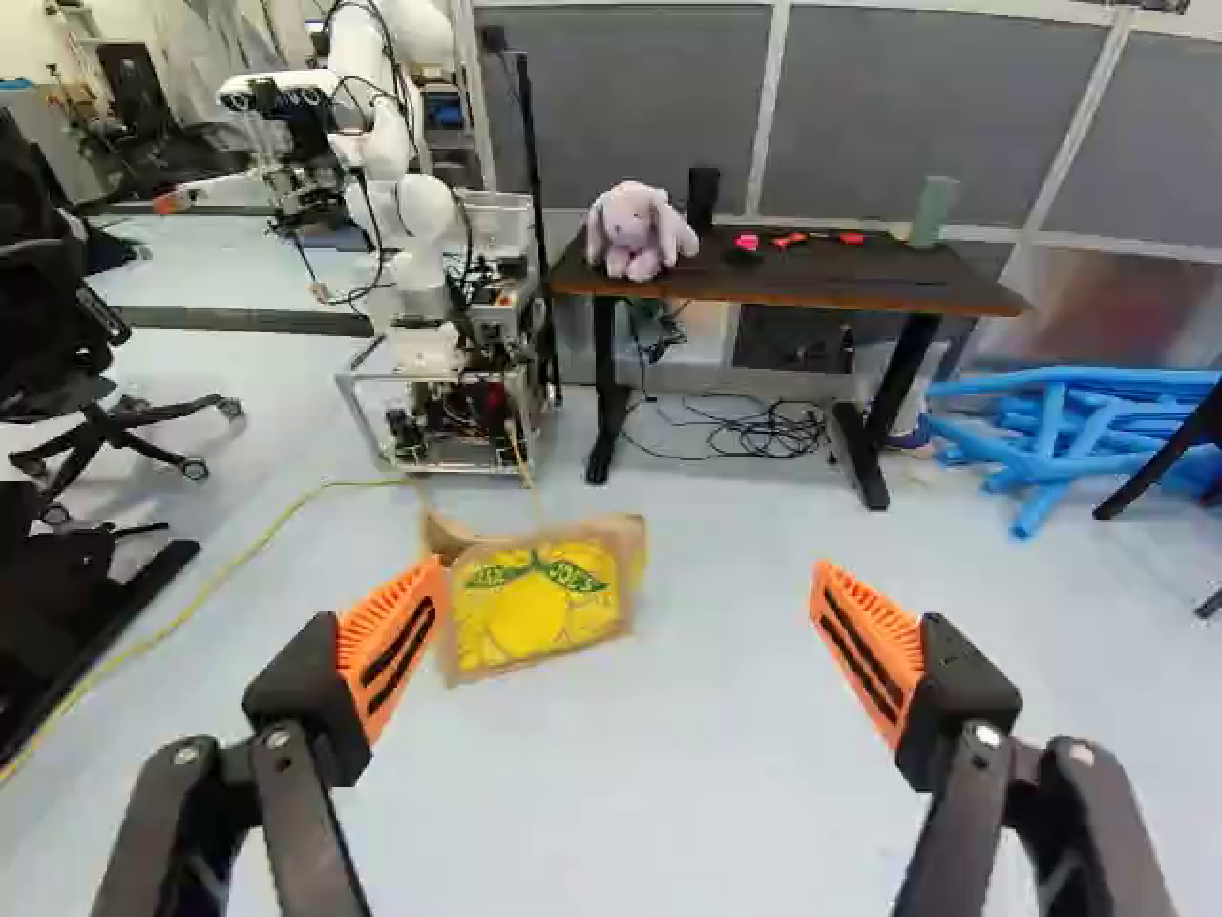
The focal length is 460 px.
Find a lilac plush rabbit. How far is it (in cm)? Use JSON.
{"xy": [634, 234], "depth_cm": 100.2}
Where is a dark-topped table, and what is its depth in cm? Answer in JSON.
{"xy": [841, 281], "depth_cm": 107.9}
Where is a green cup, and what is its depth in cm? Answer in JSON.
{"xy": [934, 213], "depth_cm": 122.0}
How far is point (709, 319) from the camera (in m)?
1.71
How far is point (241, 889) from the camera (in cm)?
72.1
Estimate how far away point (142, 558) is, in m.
1.24
